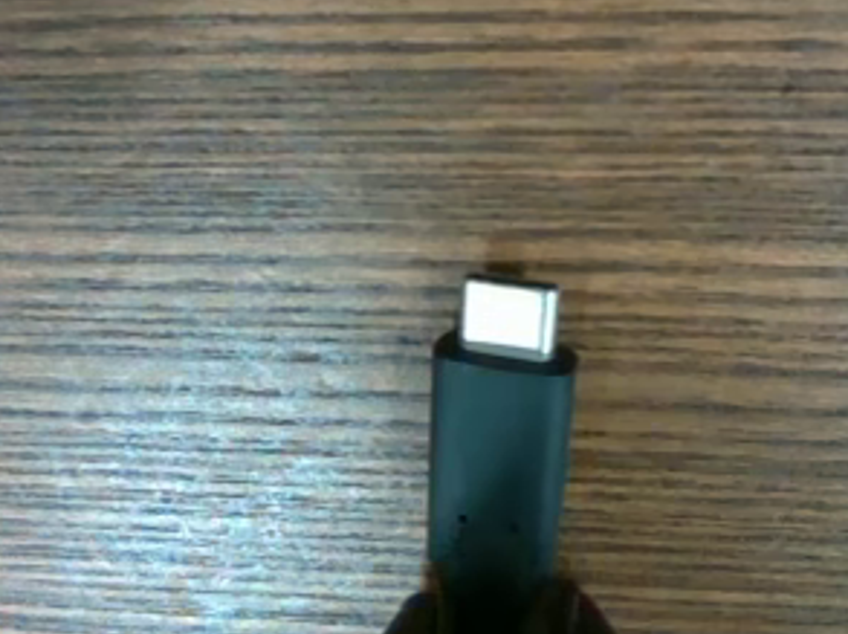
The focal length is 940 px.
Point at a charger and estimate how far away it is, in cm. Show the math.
Position in the image: (505, 470)
Endpoints: (428, 543), (556, 548)
Size in the image = √((556 - 428)² + (548 - 543)²) = 128 px
Real size ≈ 1.2 cm
Depth = focal length · real size / size in the image = 940 · 1.2 / 128 = 8.8 cm
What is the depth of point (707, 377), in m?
0.084
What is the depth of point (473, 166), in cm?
7.9
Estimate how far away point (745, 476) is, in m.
0.087
